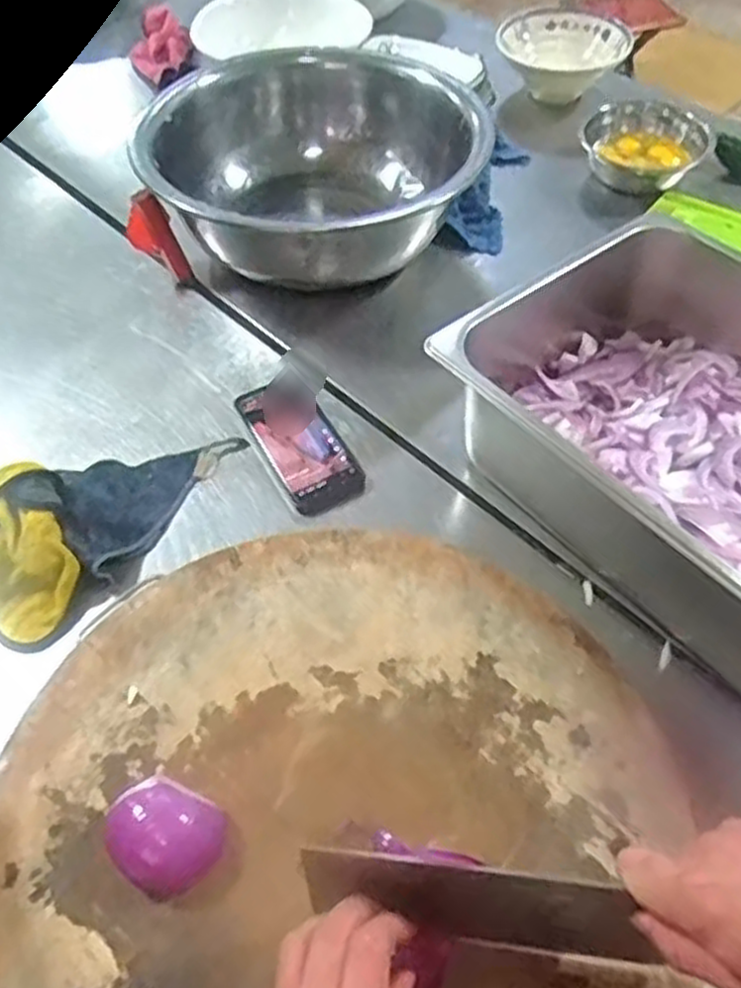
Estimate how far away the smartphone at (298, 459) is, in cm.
79.8
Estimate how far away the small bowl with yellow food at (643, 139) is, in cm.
107.4
